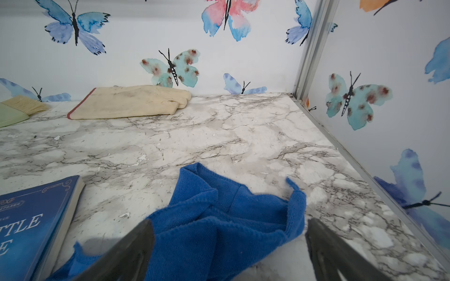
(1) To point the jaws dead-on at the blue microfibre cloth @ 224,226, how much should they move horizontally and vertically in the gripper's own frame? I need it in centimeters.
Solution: Left: 0.2 centimeters, down: 3.2 centimeters.
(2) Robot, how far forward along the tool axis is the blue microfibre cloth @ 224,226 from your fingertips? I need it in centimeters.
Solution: About 2.5 centimeters.
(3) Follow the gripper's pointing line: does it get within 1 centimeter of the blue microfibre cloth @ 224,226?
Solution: No.
